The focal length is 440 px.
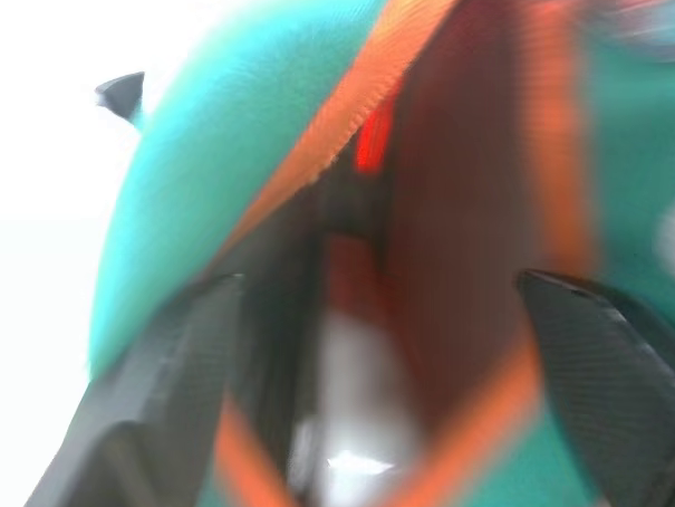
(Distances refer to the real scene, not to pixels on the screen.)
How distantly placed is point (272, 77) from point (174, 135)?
0.066ft

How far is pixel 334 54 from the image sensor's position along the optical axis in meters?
0.081

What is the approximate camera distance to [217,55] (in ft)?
0.240

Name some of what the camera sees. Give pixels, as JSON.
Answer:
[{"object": "white box", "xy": [347, 433]}]

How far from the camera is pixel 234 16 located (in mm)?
72

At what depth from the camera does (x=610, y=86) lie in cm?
8.4

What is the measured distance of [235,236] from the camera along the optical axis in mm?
94

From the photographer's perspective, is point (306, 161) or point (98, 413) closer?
point (98, 413)

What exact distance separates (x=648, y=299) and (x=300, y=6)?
80 mm

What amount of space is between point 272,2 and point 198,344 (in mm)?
60

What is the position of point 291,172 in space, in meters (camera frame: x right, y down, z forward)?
(-0.010, -0.017, 0.093)

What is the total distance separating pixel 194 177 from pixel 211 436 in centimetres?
4.7

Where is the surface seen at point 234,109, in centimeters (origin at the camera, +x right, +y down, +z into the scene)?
(-1.8, -2.6, 7.8)

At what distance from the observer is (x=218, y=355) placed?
0.084m

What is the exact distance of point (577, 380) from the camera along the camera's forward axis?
79 mm

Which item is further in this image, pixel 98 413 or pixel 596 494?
pixel 596 494

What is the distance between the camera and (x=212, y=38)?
7.2 cm
